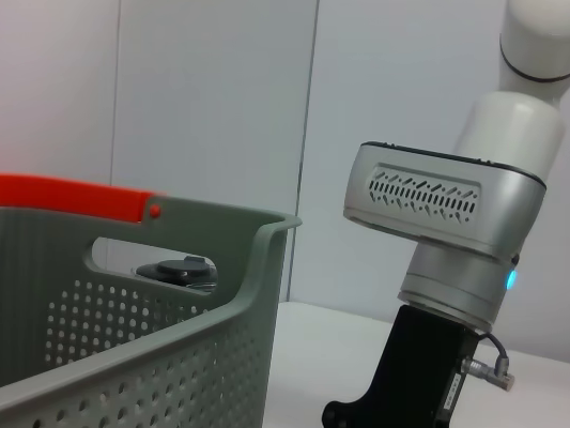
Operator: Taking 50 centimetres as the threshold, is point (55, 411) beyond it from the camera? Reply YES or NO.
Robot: NO
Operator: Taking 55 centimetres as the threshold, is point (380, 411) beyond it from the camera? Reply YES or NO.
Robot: NO
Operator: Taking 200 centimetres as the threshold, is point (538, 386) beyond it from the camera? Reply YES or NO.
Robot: NO
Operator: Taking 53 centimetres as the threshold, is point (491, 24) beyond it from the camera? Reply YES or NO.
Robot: YES
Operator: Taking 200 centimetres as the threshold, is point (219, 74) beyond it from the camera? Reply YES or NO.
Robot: NO
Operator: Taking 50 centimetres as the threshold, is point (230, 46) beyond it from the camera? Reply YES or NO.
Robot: YES
